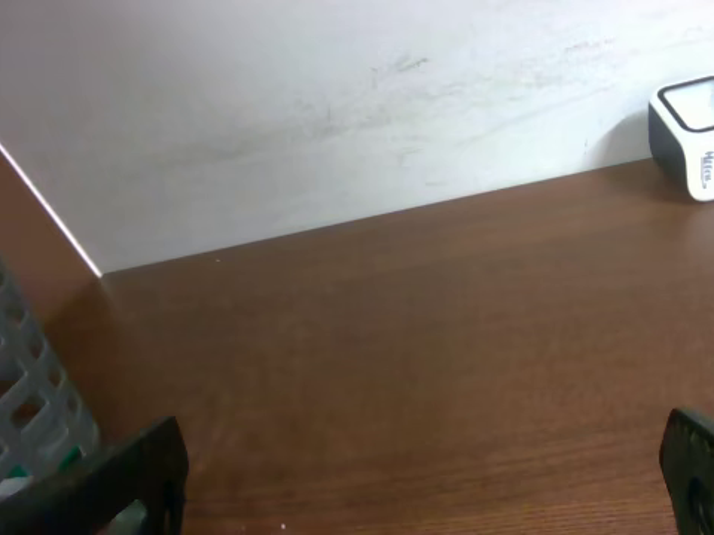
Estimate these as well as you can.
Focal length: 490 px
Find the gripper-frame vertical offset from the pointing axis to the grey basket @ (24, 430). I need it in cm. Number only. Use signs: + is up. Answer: -12.3
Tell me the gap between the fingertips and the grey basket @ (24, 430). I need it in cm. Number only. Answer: 28.1
